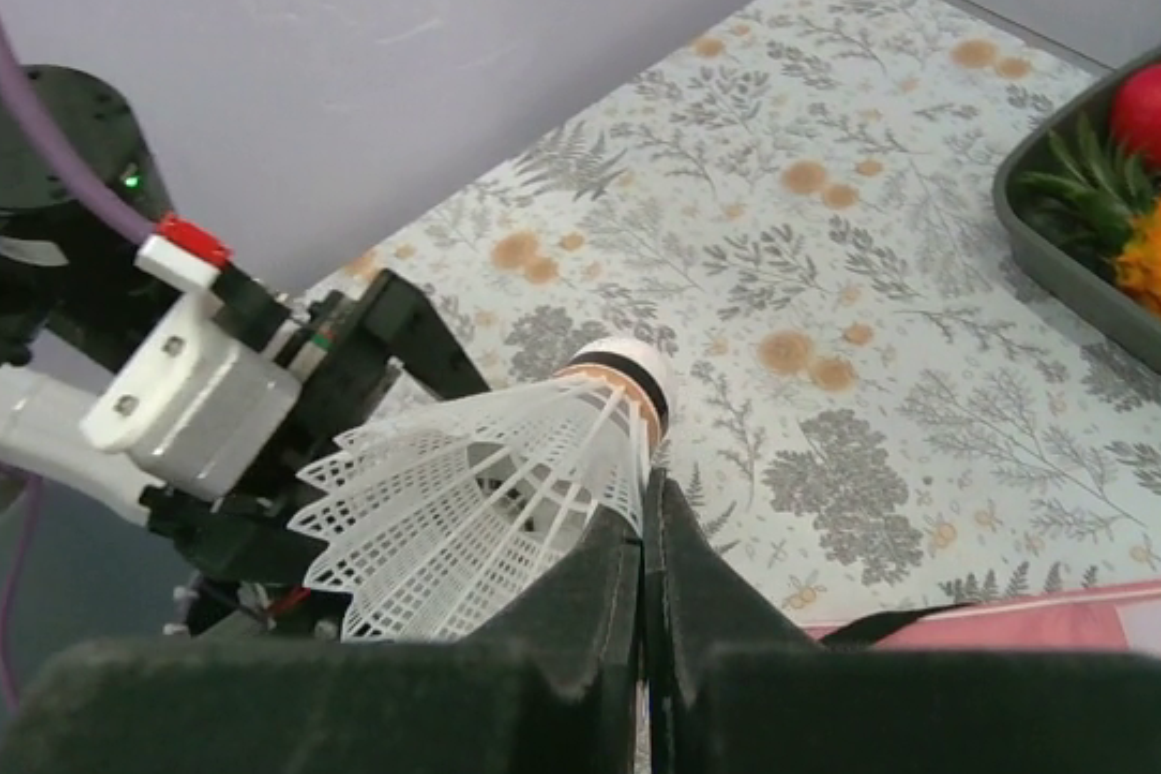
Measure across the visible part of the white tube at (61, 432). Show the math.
True span ≈ 5.5 cm
Endpoints: (43, 476), (79, 392)
Apparent span = sqrt((79 - 43)^2 + (476 - 392)^2) = 91 px
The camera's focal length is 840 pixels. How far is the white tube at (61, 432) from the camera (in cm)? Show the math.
Distance = focal length * true span / apparent span = 840 * 5.5 / 91 = 50.8 cm
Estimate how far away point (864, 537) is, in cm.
54.1
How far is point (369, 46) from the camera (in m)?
0.73
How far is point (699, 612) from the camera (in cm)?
8.6
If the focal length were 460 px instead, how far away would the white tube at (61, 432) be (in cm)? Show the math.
Distance = focal length * true span / apparent span = 460 * 5.5 / 91 = 27.8 cm
